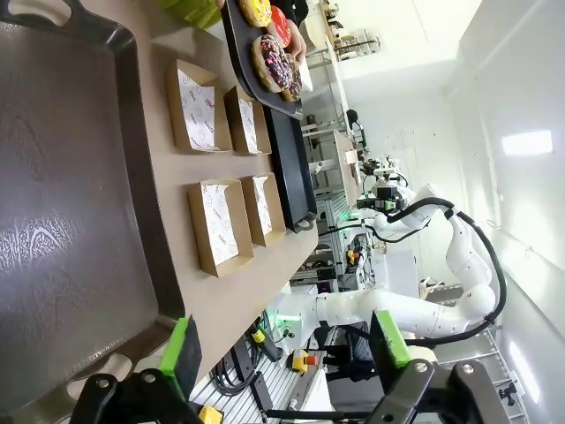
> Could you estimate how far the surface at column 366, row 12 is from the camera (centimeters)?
Approximately 357.8 centimeters
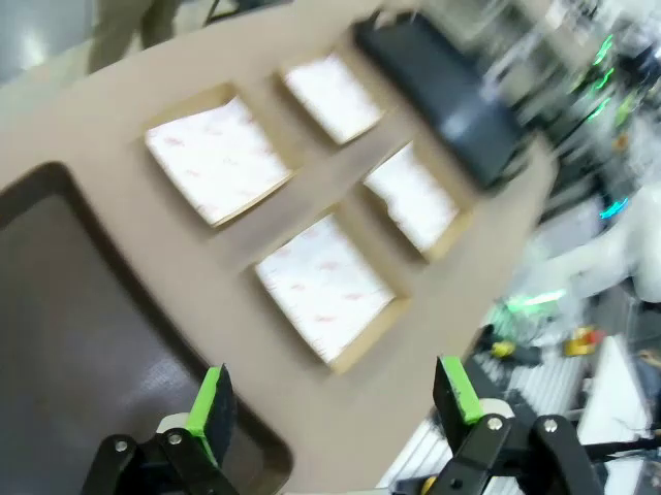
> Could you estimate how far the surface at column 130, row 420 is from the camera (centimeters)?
Approximately 27.9 centimeters
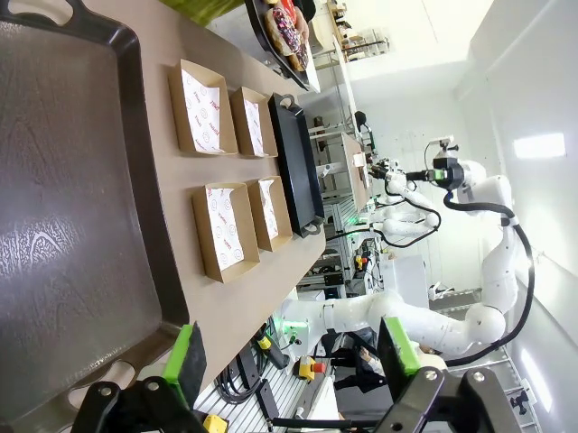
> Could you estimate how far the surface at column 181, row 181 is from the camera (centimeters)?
Approximately 43.7 centimeters
